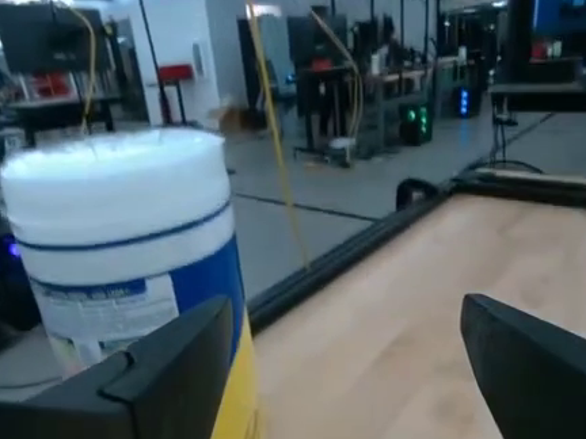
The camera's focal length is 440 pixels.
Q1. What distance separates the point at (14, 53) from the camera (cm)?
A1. roughly 262.6 centimetres

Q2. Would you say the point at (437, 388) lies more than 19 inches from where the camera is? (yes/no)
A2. no

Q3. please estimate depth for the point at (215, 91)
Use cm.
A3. roughly 471.9 centimetres

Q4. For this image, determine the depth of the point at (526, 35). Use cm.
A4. roughly 104.7 centimetres

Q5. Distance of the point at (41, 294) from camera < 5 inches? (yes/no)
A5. no

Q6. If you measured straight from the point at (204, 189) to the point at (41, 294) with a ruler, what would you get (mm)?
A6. roughly 87 millimetres

